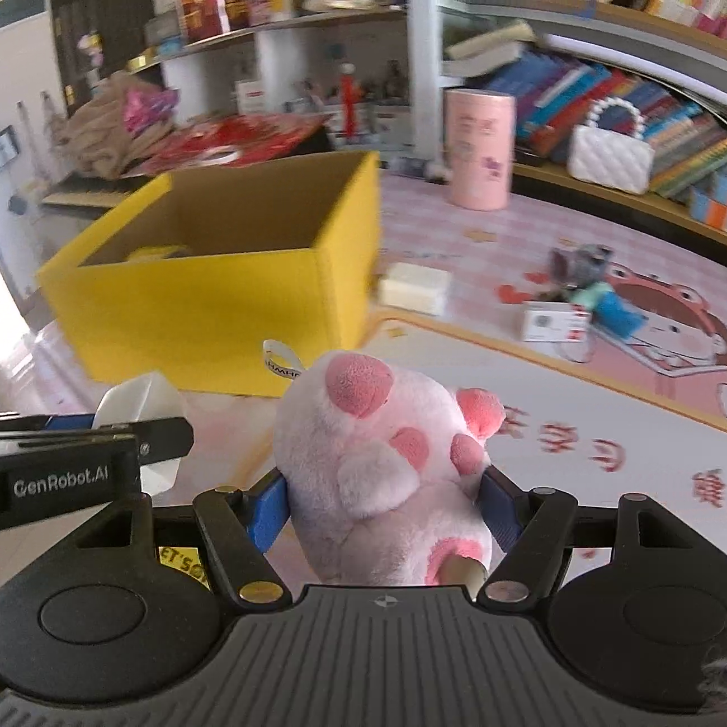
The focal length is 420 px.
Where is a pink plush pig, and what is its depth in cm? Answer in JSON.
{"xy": [381, 455], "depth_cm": 10.9}
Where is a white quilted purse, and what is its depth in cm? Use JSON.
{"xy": [604, 157], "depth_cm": 48.9}
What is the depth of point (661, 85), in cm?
41.0
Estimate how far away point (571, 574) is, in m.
0.194
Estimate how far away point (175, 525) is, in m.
0.079
